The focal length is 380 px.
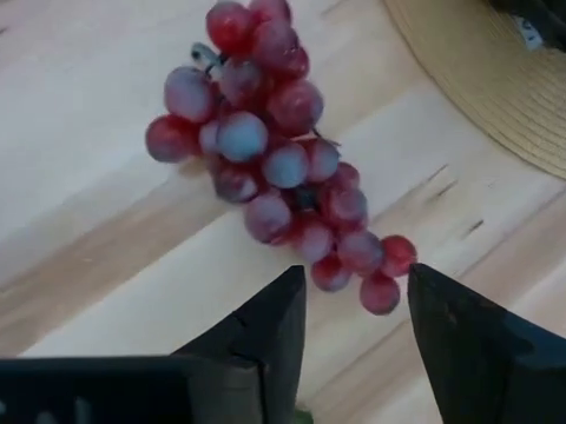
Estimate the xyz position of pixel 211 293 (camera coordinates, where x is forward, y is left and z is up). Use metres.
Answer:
(0.182, 0.033, -0.038)

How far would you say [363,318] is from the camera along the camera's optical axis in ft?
0.625

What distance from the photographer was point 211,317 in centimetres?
18.3

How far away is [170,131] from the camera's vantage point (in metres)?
0.146

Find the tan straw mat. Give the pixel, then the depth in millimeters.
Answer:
(554, 118), 198 millimeters

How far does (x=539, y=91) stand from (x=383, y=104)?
0.091m

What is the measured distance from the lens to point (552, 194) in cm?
20.1

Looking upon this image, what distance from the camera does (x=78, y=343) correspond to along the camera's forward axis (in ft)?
0.580

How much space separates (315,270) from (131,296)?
8.4 cm

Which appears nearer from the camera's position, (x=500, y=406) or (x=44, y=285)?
(x=500, y=406)

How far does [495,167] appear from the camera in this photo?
0.645 feet

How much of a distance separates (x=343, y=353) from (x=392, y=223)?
71 mm

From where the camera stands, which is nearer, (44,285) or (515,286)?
(44,285)

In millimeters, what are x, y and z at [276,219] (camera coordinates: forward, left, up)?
(148, 2, -3)

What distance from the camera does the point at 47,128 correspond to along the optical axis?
17.3cm

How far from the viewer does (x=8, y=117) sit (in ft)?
0.564

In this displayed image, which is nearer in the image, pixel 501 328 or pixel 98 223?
pixel 501 328

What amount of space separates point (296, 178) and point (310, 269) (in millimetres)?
58
